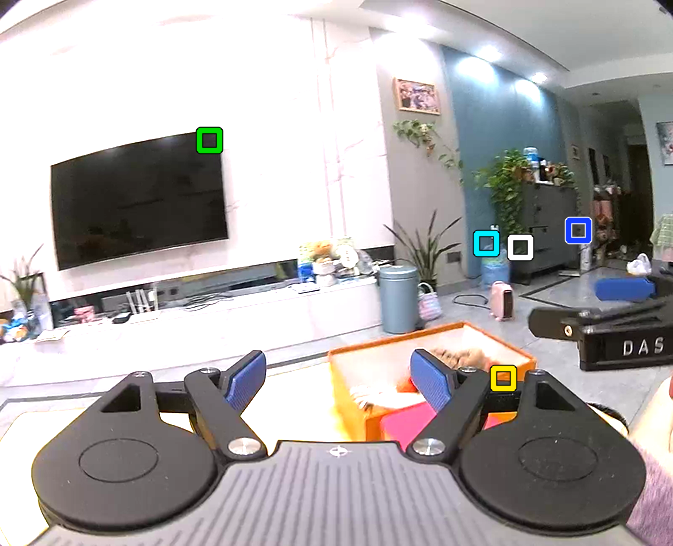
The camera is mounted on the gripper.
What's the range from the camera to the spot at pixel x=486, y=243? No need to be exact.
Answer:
2.5 m
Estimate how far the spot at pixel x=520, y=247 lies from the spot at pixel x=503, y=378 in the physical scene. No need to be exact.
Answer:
2.5 m
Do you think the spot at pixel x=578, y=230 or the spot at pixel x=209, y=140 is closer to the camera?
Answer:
the spot at pixel x=209, y=140
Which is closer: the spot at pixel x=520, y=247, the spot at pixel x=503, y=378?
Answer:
the spot at pixel x=503, y=378
